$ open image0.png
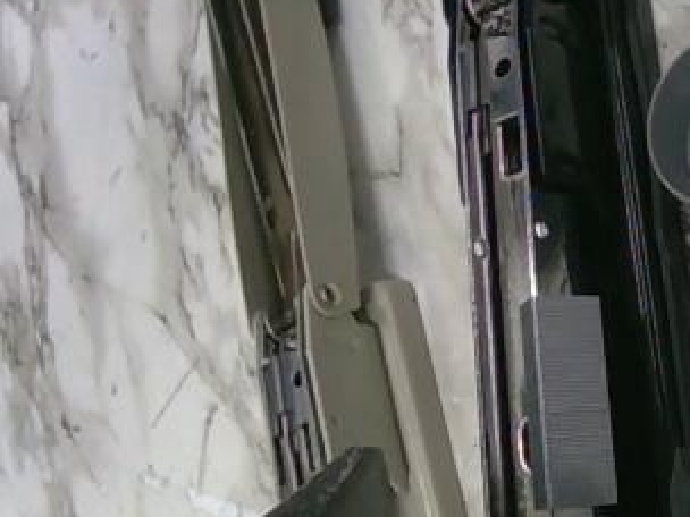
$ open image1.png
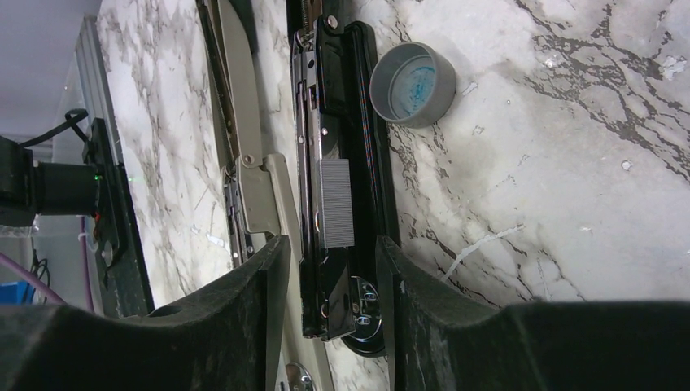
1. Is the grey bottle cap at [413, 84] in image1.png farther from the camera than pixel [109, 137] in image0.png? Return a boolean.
false
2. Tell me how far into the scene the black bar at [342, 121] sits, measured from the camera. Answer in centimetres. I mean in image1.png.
15.9 centimeters
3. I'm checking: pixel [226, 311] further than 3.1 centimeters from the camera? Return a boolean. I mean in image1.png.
true
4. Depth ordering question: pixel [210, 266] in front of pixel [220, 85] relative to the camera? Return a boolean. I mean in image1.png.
false
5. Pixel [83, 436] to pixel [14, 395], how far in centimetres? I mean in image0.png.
5.6 centimeters
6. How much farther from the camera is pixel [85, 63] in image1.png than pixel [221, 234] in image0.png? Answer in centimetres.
21.6 centimeters
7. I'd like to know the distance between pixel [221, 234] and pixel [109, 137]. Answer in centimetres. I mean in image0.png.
7.9 centimeters
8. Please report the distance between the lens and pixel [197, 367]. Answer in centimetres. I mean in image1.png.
5.6 centimeters
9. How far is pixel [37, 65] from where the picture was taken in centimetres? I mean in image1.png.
56.7 centimeters
